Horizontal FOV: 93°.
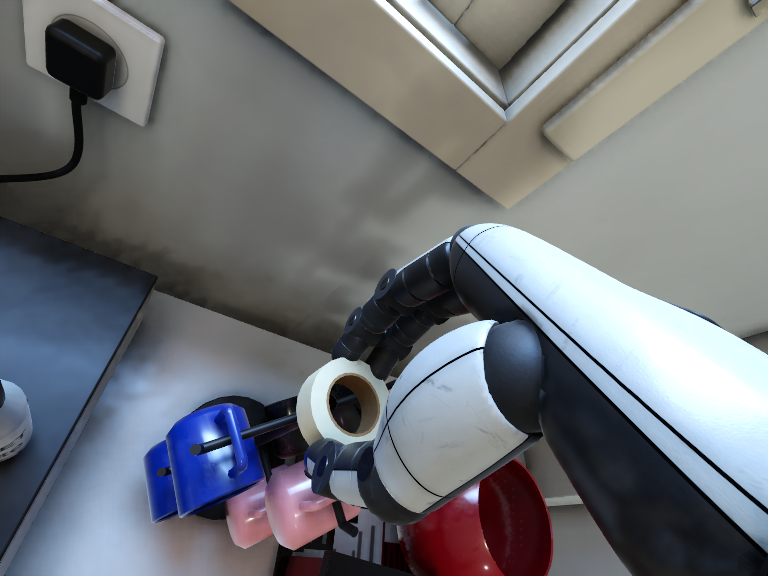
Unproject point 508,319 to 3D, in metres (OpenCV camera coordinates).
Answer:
(0.039, 0.010, 0.113)

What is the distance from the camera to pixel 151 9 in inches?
10.07

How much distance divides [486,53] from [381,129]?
0.11 meters

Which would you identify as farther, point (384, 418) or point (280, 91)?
point (280, 91)

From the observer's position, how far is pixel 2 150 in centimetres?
35.6

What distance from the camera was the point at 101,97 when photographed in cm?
27.8

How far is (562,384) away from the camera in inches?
3.33

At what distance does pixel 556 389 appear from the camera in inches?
3.38

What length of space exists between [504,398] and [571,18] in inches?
11.98

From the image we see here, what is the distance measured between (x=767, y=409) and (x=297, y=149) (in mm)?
344

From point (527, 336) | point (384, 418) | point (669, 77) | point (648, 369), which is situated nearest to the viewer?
point (648, 369)

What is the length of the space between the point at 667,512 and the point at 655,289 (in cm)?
50.2

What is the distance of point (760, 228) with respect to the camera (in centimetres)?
37.8

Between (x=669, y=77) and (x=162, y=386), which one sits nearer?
(x=669, y=77)

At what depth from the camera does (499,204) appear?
1.224 feet

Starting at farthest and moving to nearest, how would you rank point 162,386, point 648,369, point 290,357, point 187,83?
point 290,357
point 162,386
point 187,83
point 648,369

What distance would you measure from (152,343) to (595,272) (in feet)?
1.42

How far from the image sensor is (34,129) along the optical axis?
33.6cm

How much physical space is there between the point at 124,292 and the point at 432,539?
375mm

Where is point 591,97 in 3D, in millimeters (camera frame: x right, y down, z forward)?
(146, -134, 257)

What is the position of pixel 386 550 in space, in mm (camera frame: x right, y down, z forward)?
(3, 315, 438)

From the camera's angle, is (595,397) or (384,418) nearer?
(595,397)

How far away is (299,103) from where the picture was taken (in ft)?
0.99
